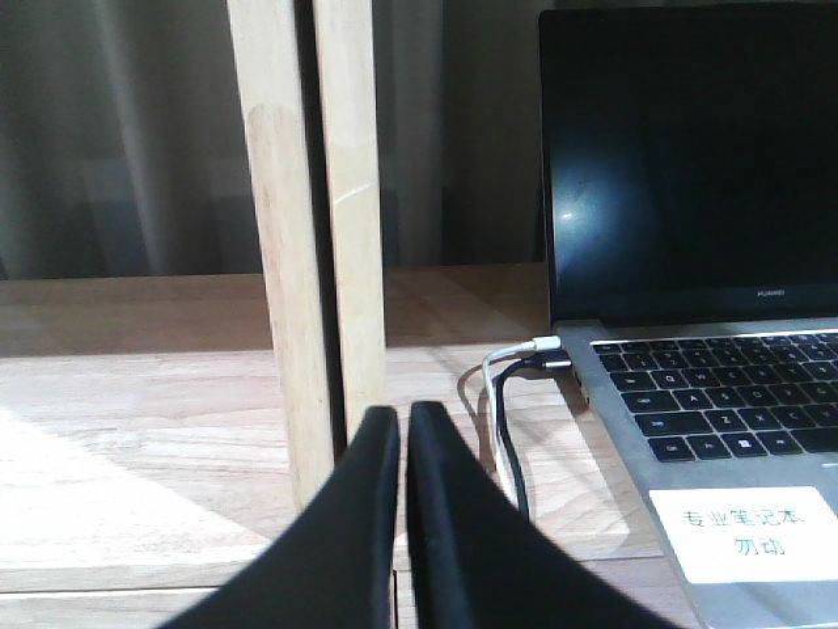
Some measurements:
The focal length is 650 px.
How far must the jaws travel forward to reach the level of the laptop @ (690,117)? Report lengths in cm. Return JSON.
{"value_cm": 35.2}

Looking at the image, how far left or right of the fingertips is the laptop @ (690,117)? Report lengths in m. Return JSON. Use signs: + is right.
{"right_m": 0.200}

